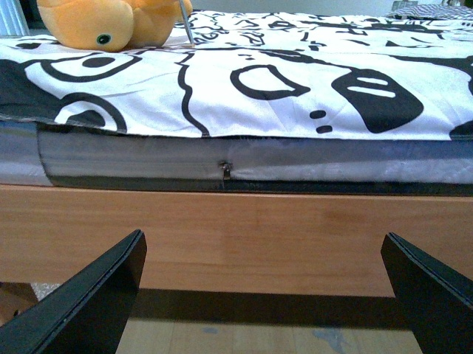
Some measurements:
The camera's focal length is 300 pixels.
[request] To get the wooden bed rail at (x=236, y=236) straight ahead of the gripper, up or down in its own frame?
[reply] down
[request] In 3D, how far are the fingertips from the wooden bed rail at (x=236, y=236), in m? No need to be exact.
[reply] ~0.23 meters
